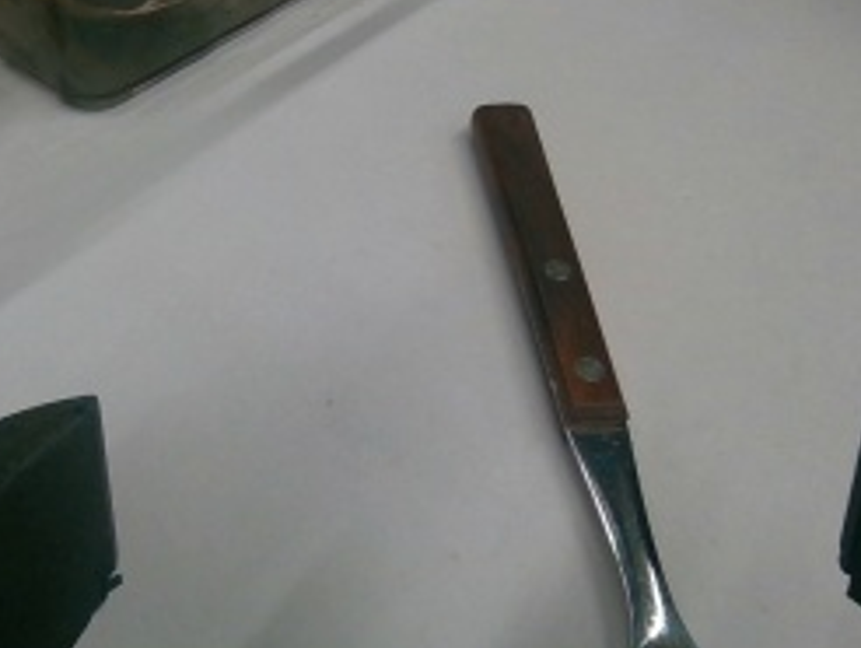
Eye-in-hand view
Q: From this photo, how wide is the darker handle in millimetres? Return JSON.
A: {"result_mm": 14}
